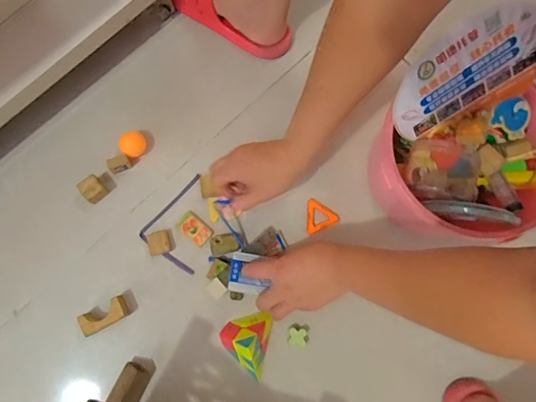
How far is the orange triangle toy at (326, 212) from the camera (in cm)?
61.5
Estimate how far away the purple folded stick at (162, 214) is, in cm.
61.5
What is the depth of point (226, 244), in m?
0.597
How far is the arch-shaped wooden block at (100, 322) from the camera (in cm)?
57.2
